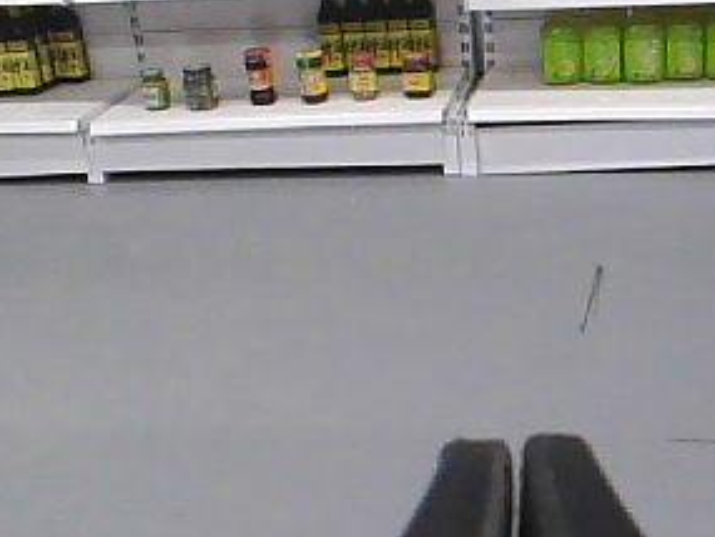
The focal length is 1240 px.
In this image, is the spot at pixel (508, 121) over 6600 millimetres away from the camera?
no
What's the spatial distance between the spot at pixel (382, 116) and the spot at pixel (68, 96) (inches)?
35.5 inches
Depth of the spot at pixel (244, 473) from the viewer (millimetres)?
1851 millimetres
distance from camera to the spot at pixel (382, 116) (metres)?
2.889 metres
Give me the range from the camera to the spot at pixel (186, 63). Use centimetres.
335.3 centimetres
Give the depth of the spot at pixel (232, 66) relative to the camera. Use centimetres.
332.5 centimetres
